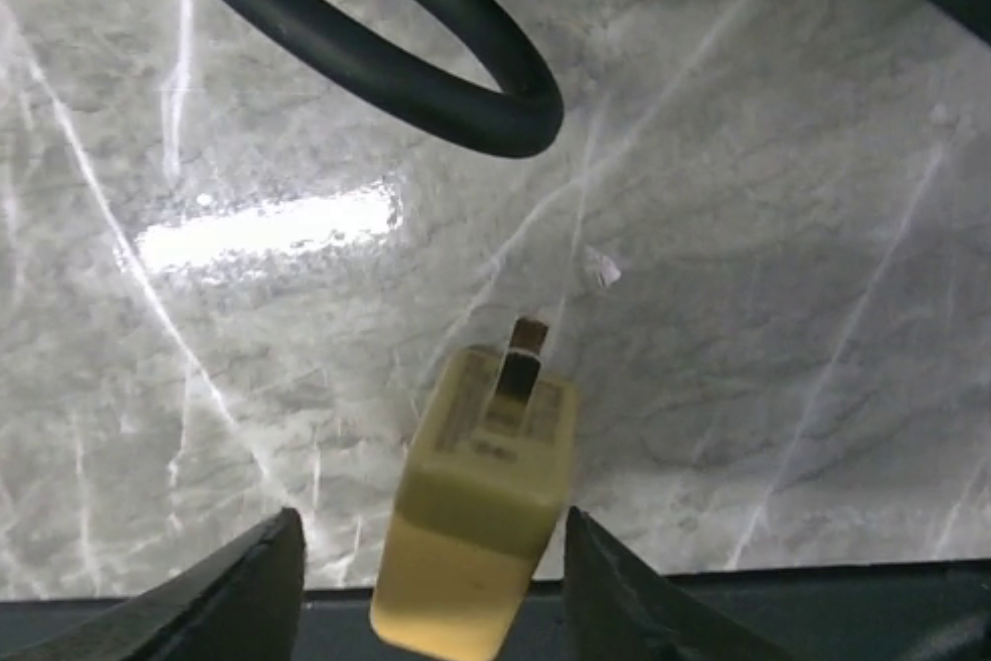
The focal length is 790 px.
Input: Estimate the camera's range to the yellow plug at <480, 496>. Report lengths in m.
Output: About 0.122 m from the camera.
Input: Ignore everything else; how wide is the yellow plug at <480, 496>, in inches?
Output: Something like 1.0 in.
